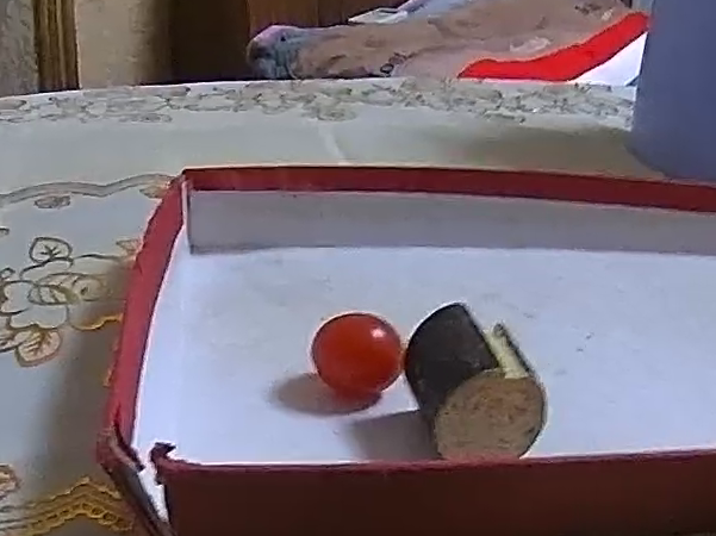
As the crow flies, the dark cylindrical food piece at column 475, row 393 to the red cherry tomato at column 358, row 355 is 4.5 centimeters.
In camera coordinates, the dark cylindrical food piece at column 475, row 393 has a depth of 23.0 centimeters.
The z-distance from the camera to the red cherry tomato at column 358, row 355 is 26.4 centimeters.
